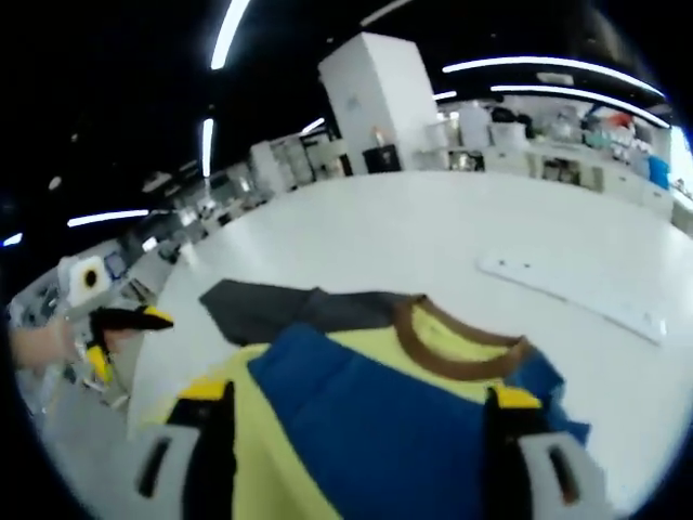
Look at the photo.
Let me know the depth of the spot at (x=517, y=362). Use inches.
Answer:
Estimated at 6 inches.
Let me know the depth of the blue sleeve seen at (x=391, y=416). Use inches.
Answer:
Estimated at 6 inches.
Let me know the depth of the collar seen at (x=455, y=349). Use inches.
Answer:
Estimated at 7 inches.
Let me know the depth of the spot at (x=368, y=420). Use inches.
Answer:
Estimated at 6 inches.
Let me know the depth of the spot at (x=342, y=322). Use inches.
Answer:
Estimated at 10 inches.
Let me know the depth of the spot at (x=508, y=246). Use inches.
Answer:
Estimated at 11 inches.
